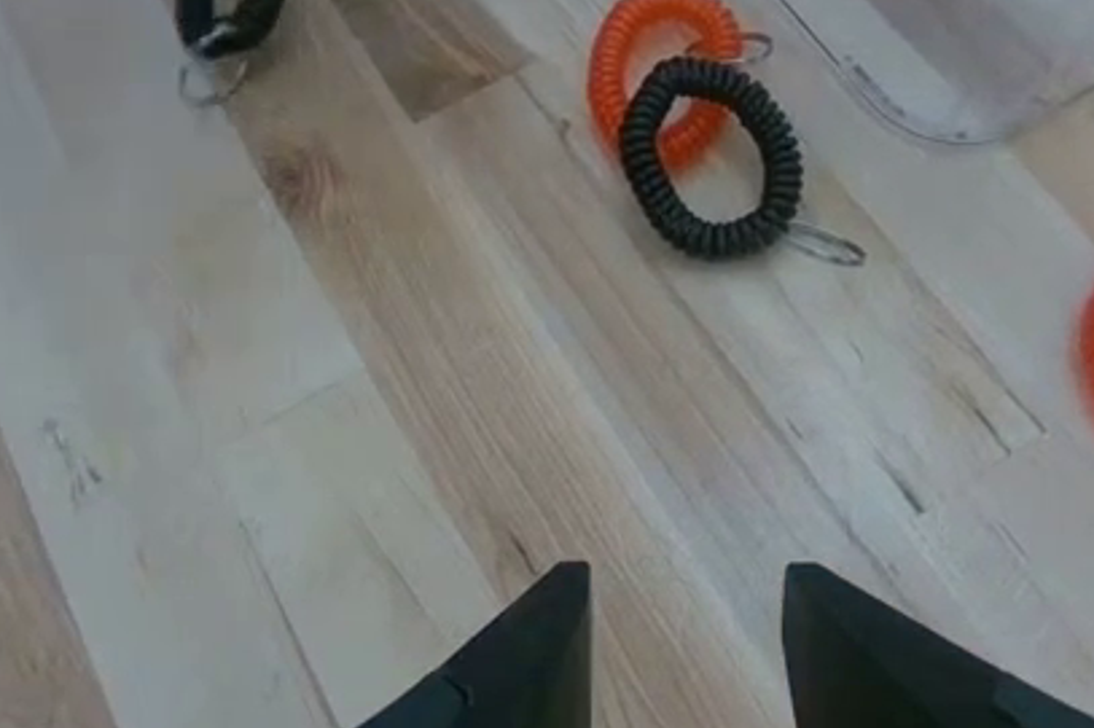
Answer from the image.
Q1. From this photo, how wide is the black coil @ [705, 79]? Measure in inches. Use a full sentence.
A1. The breadth of the black coil @ [705, 79] is about 2 in.

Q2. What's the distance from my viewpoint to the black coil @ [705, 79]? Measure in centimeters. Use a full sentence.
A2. Seen from the camera, the black coil @ [705, 79] lies at a depth of 22 cm.

